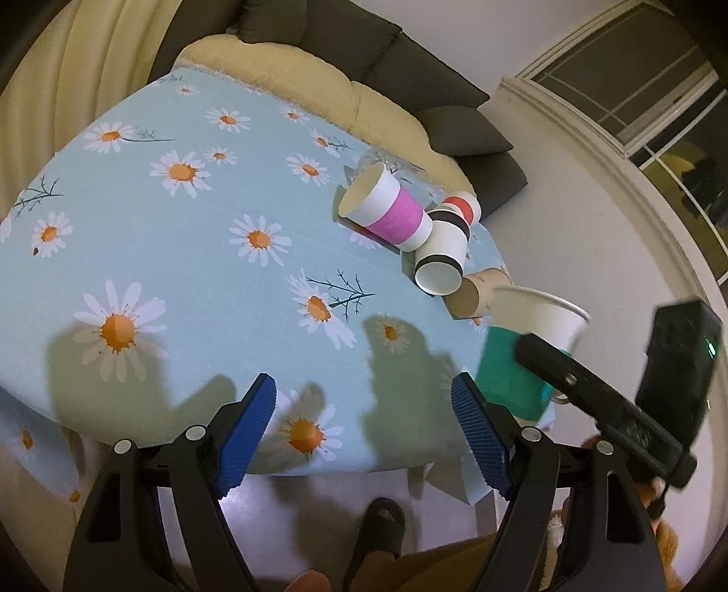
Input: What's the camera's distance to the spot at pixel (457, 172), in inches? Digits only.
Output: 36.6
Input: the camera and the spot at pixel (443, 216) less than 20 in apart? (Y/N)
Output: Y.
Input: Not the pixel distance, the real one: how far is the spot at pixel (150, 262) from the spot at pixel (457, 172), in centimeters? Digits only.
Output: 103.2
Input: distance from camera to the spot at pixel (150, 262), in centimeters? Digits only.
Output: 14.7
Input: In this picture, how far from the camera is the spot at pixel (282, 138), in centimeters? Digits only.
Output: 31.2
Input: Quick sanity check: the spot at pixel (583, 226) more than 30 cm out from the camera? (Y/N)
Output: Y.
